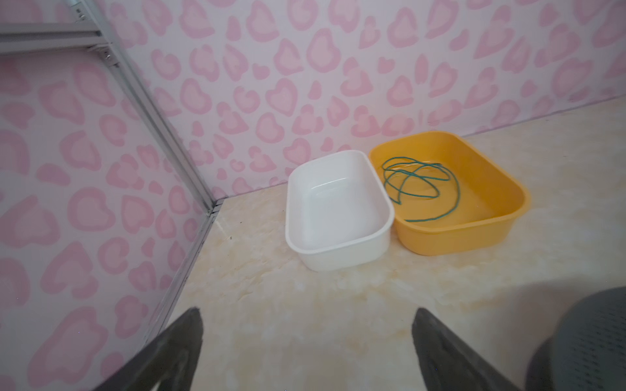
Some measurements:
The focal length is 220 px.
Which one is more distant from the lens: pixel [382, 340] or pixel [157, 319]? Reply in plain English.

Between pixel [382, 340] and pixel [157, 319], the object deeper in the scene is pixel [157, 319].

I'm checking: pixel [433, 275] further than 25 in from the camera? (yes/no)

No

the depth at pixel [330, 20]? Reply in plain English.

Along the camera's viewing axis, pixel [330, 20] is 16.8 in out.

Which is the far one, pixel [47, 221] or pixel [459, 108]? Reply in plain English.

Comparing pixel [459, 108] and pixel [47, 221], the more distant object is pixel [459, 108].

Depth to pixel [469, 261], please. Reply in plain English.

The camera depth at pixel [469, 261] is 11.5 in.

What's the straight distance from pixel [459, 108] over to pixel [433, 275]? Reply in plain English.

distance from pixel [459, 108] to pixel [433, 275] is roughly 16.1 in

I want to know how far pixel [47, 221] is from pixel [469, 261]. Reply in plain English.

distance from pixel [47, 221] to pixel [469, 261] is roughly 23.0 in

